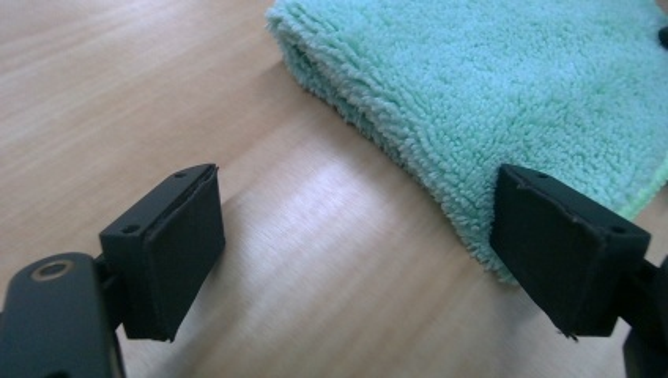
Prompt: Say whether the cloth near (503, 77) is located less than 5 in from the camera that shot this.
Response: yes

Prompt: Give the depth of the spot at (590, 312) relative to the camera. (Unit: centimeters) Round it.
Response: 6 cm

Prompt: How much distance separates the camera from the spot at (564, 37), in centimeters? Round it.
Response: 11 cm

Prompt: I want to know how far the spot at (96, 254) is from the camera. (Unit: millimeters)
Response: 98 mm

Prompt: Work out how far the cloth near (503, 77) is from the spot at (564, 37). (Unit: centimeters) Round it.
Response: 3 cm

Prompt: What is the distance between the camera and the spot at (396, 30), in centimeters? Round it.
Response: 10 cm

